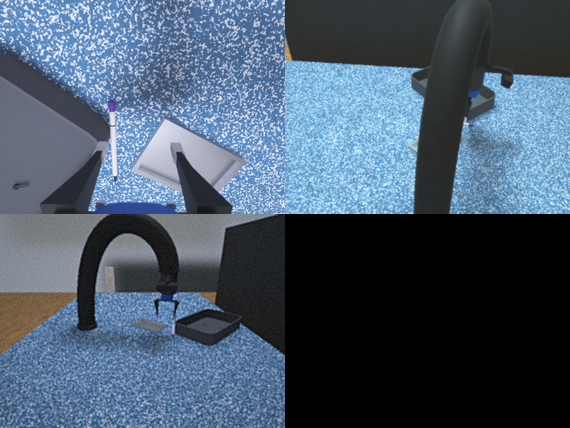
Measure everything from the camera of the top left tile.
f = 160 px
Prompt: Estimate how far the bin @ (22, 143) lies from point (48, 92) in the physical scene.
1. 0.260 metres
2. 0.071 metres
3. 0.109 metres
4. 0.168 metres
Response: 3

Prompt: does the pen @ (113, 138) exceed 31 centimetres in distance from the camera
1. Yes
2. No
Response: 2

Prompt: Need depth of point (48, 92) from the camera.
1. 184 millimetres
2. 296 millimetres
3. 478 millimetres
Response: 1

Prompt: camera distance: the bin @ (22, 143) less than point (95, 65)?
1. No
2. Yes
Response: 1

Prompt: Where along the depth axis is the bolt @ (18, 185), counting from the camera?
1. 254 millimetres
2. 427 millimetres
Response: 1

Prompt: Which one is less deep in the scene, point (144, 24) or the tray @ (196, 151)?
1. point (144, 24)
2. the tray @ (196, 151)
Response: 1

